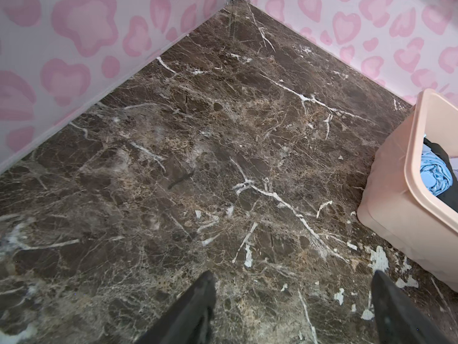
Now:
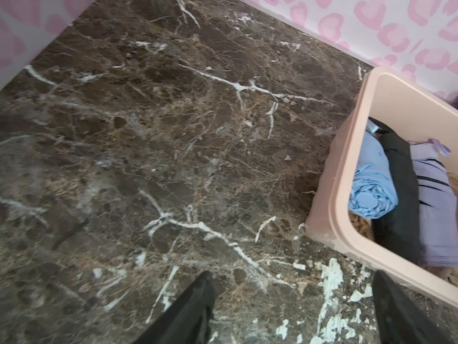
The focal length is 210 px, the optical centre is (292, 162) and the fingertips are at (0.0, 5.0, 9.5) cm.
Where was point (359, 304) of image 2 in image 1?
[403, 290]
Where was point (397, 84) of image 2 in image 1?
[444, 105]
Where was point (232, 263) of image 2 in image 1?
[298, 230]
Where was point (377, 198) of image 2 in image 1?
[436, 178]
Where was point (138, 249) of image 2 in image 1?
[228, 203]
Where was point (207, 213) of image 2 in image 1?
[279, 187]
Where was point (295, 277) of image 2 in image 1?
[349, 254]
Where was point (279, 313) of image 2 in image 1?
[336, 281]
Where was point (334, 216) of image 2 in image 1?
[411, 178]
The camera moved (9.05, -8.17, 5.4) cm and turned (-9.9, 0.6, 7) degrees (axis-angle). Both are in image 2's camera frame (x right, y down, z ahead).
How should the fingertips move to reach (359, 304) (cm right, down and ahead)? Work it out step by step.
Same point in image 1: (403, 290)
Lens distortion: small
With the camera's turn undone = (403, 290) rotated by (9.9, -0.6, -7) degrees = (403, 231)
Shift in y = 231 − 304 = -73 px
Pixels from centre = 231 − 162 = 69 px
Depth = (focal length × move down − pixels from centre × move ahead) ÷ shift = (210 × (-8.17) − 69 × 5.4) ÷ (-73) = (-1715.7 − 372.6) ÷ (-73) = -2088.3 ÷ (-73) = 28.6 cm
Right of the camera ≈ 9.2 cm
Down from the camera ≈ 18.1 cm
Offset = (right, down, depth) − fingertips = (9.2, 18.1, 28.6) − (0.0, 5.0, 9.5) = (9.2, 13.1, 19.1) cm
If I closed now, would that point be between the fingertips? no
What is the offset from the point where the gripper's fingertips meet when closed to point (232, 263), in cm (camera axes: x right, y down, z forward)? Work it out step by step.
Same point in image 1: (298, 230)
Lens distortion: small
With the camera's turn undone = (298, 230) rotated by (9.9, -0.6, -7) degrees = (301, 191)
Shift in y = 191 − 263 = -72 px
Pixels from centre = 191 − 162 = 29 px
Depth = (focal length × move down − pixels from centre × move ahead) ÷ shift = (210 × (-8.17) − 29 × 5.4) ÷ (-72) = (-1715.7 − 156.6) ÷ (-72) = -1872.3 ÷ (-72) = 26.0 cm
Right of the camera ≈ -7.5 cm
Down from the camera ≈ 11.7 cm
Offset = (right, down, depth) − fingertips = (-7.5, 11.7, 26.0) − (0.0, 5.0, 9.5) = (-7.5, 6.7, 16.5) cm
If I closed now, would that point be between the fingertips? no
